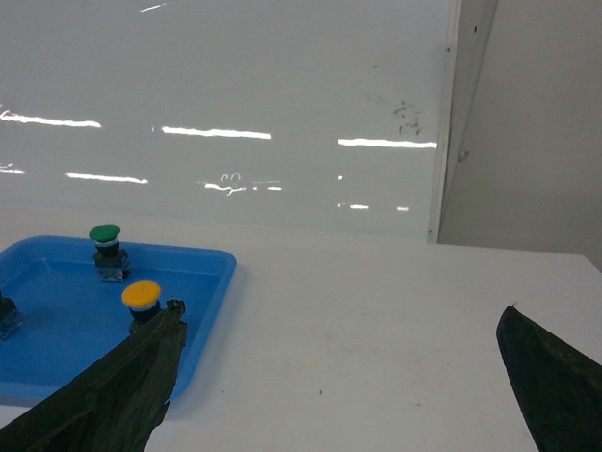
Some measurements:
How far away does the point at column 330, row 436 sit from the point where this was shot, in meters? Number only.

0.359

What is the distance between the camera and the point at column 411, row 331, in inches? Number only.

19.0

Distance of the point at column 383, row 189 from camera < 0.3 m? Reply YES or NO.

NO.

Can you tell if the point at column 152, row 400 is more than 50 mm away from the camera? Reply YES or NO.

YES.

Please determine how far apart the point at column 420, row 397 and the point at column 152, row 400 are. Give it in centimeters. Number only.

38.0

